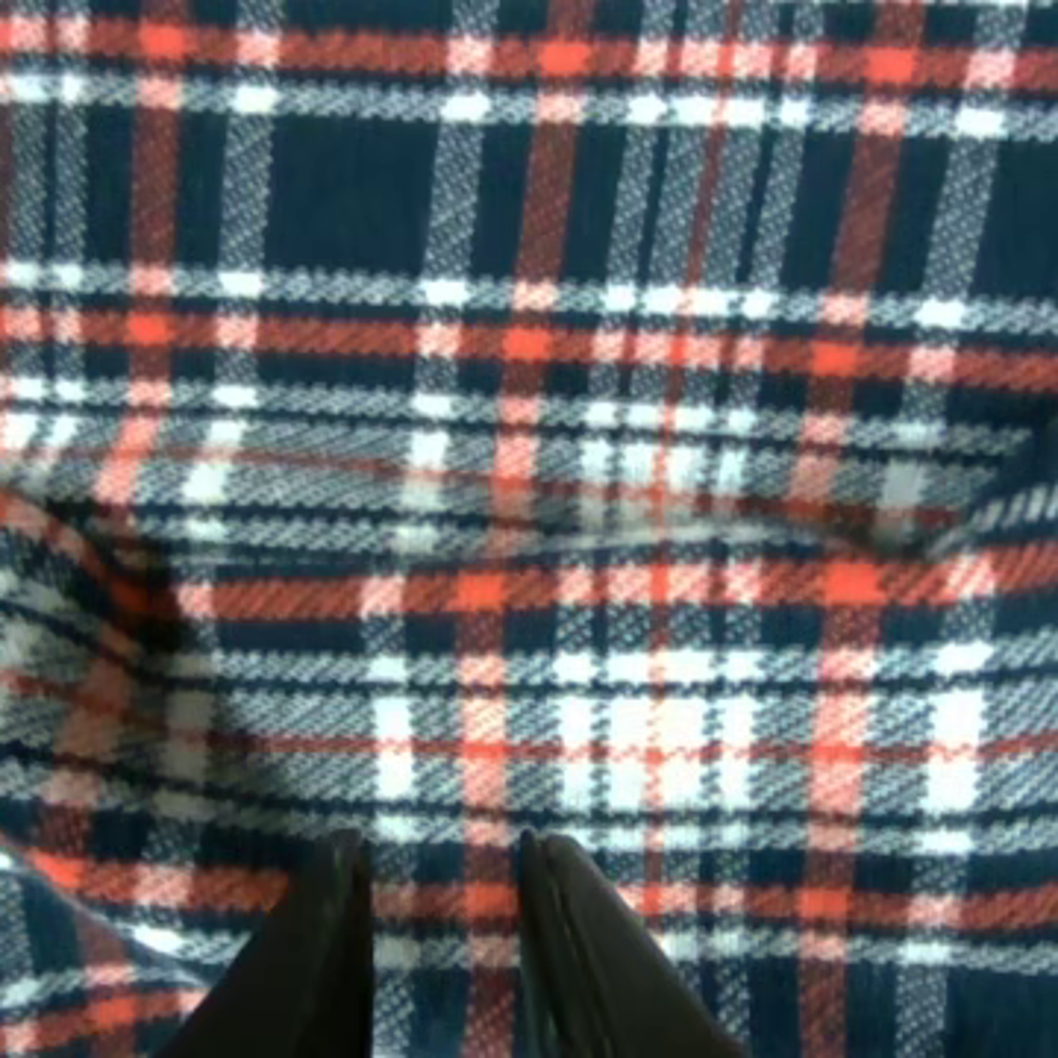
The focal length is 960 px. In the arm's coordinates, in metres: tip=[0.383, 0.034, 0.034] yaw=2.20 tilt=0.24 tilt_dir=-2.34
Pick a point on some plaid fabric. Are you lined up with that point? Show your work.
Plaid fabric: at (662, 427)
Going straight down, the gripper lands at: (474, 770)
Offset right in the image ≈ 0.024 m
Offset up in the image ≈ 0.042 m
Image right, in the arm's axes = (cos(yaw), sin(yaw)) = (cos(2.20), sin(2.20)) = (-0.589, 0.808)
Image up, in the arm's axes = (-sin(yaw), cos(yaw)) = (-0.808, -0.589)
Move = offset right × image right + offset up × image up = 0.024 × (-0.589, 0.808) + 0.042 × (-0.808, -0.589) = (-0.048, -0.005) m
Target = tip + move = (0.383, 0.034) + (-0.048, -0.005) = (0.335, 0.029) m
Distance to move = √((-0.048)² + (-0.005)²) = 0.048 m
Lined up (within 0.02 m)? 0.048 ≥ 0.02, so no
